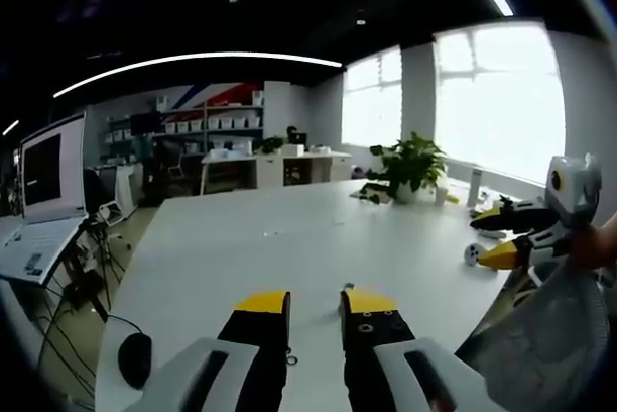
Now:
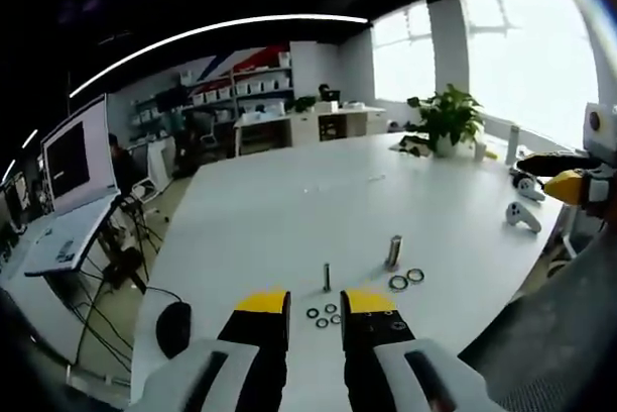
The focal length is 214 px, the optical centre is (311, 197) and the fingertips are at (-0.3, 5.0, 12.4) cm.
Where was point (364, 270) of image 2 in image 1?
[322, 313]
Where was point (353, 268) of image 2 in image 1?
[311, 310]
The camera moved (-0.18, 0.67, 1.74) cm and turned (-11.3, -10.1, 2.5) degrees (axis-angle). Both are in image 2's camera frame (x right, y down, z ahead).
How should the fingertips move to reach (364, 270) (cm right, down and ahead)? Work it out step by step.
Same point in image 1: (322, 313)
Lens distortion: too large to triangulate
Depth by eye ≈ 35.9 cm
Right of the camera ≈ 9.4 cm
Down from the camera ≈ 13.0 cm
Offset = (right, down, depth) - fingertips = (9.4, 13.0, 35.9) - (-0.3, 5.0, 12.4) = (9.7, 8.0, 23.5) cm
Between the fingers? no
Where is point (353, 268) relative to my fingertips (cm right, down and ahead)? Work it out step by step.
Same point in image 1: (311, 310)
Lens distortion: small
Corrected for the turn = (311, 310) rotated by (11.3, 10.1, -2.5) degrees = (352, 261)
Disparity in y = 261 - 268 = -7 px, too small to triangulate
Depth by eye ≈ 36.8 cm
Right of the camera ≈ 7.5 cm
Down from the camera ≈ 12.8 cm
Offset = (right, down, depth) - fingertips = (7.5, 12.8, 36.8) - (-0.3, 5.0, 12.4) = (7.8, 7.8, 24.4) cm
Between the fingers? no
